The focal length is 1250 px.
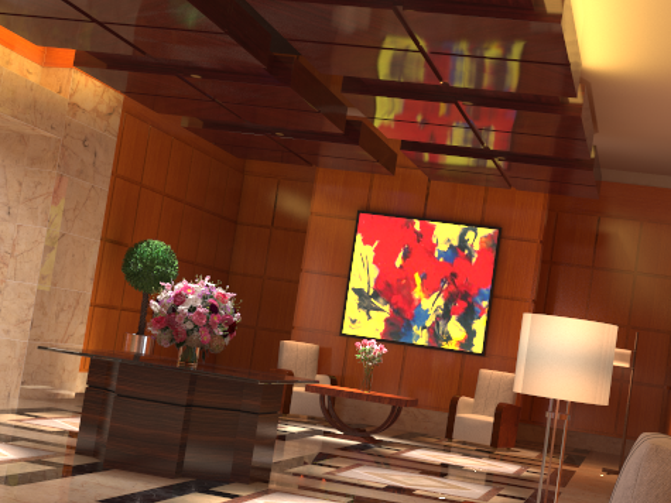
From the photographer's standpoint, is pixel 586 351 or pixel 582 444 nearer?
pixel 586 351

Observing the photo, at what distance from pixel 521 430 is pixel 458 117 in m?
8.14

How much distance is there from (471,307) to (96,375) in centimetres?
838

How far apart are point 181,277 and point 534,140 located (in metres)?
7.19

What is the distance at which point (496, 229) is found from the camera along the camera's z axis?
1669cm

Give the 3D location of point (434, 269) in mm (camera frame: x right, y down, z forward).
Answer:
(1335, 236, 16837)

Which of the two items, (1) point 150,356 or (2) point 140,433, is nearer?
(2) point 140,433

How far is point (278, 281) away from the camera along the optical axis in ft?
64.6

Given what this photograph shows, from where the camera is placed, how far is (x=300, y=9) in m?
8.59

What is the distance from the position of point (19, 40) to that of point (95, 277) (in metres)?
3.45

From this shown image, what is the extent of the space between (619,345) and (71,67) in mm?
9261

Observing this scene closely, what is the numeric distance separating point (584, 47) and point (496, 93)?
1593 mm

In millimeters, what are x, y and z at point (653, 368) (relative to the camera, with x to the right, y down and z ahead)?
(4648, 1703, 18198)

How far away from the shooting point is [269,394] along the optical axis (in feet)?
29.3

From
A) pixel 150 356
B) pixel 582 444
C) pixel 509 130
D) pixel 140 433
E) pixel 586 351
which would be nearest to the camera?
pixel 586 351

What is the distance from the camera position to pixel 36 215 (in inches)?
519

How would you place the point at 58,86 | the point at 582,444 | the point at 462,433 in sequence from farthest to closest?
the point at 582,444 → the point at 462,433 → the point at 58,86

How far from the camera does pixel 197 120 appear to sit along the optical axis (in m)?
14.7

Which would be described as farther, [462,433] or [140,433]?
[462,433]

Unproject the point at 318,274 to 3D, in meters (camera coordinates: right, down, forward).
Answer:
(-0.23, 0.32, 17.28)

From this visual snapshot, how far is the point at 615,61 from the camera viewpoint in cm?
1226

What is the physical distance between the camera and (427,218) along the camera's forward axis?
1699 cm

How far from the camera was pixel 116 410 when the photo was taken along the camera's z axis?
338 inches
